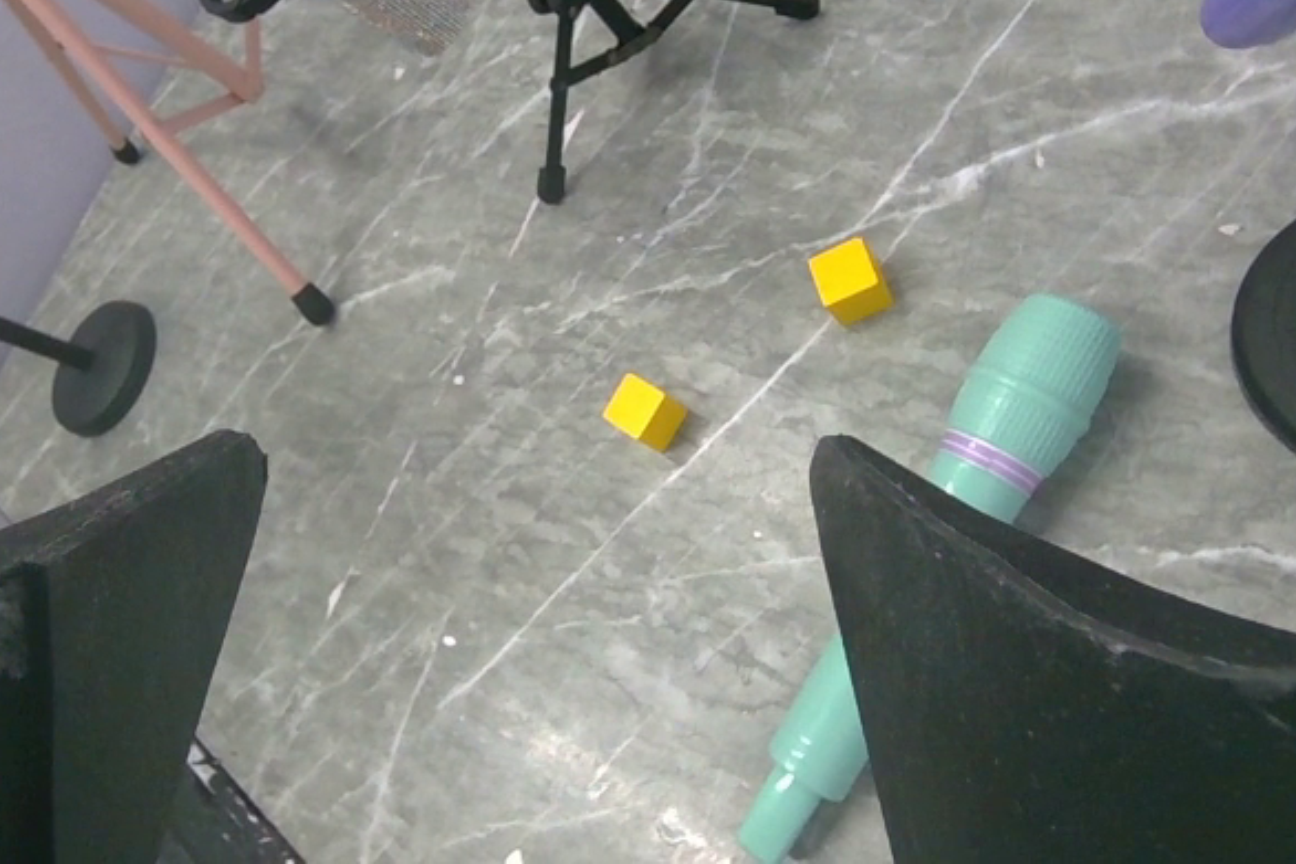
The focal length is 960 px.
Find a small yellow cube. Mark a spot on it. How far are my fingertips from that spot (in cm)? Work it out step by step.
Where the fingertips would meet: at (530, 450), depth ≈ 14.9 cm
Small yellow cube: at (644, 412), depth ≈ 44.3 cm
Ahead = object depth - fingertip depth = 44.3 - 14.9 = 29.4 cm
Right of the fingertips ≈ 4.1 cm
Down from the fingertips ≈ 1.9 cm
Straight-line distance = √(ahead² + right² + down²) = √(29.4² + 4.1² + 1.9²) = 29.7 cm
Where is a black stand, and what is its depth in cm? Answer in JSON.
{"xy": [105, 356], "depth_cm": 74.0}
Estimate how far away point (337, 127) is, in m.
0.703
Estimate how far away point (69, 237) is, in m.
0.904
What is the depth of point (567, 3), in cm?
49.8
